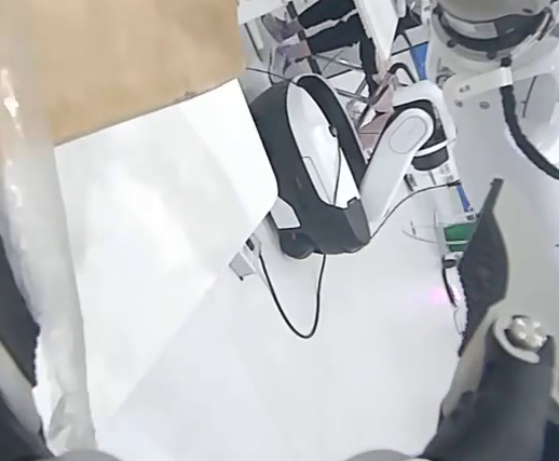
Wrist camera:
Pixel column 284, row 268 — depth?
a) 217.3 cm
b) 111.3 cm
a
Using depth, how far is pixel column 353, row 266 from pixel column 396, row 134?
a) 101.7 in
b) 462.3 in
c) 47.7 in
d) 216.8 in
c
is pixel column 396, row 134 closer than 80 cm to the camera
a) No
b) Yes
a
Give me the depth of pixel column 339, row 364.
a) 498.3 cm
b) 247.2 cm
b
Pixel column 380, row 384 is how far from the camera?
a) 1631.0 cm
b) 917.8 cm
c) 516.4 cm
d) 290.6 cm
d
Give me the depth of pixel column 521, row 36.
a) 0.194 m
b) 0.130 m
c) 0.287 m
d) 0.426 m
c
